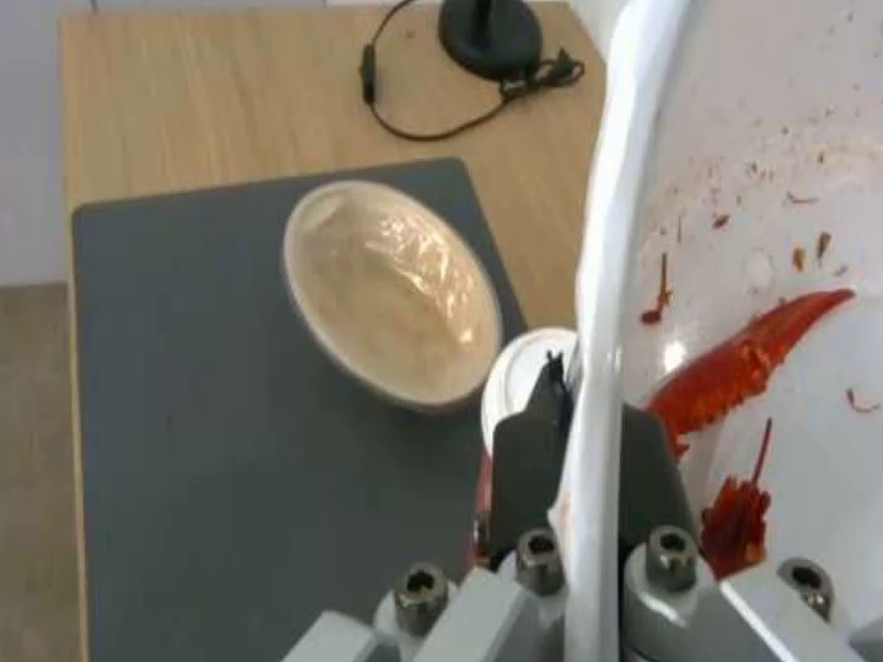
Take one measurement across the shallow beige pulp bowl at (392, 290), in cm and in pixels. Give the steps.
True span ≈ 15.1 cm
Edges: (329, 354), (454, 230)
Span in pixels = √((454 - 329)² + (354 - 230)²) = 176 px
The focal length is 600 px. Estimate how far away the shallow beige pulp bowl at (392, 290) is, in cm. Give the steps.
Distance from the camera = focal length · true span / span in pixels = 600 · 15.1 / 176 = 51.5 cm
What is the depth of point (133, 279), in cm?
54.4
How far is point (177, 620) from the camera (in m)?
0.427
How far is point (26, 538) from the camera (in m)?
1.109
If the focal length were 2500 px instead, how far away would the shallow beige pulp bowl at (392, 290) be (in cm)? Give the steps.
Distance from the camera = focal length · true span / span in pixels = 2500 · 15.1 / 176 = 214.5 cm
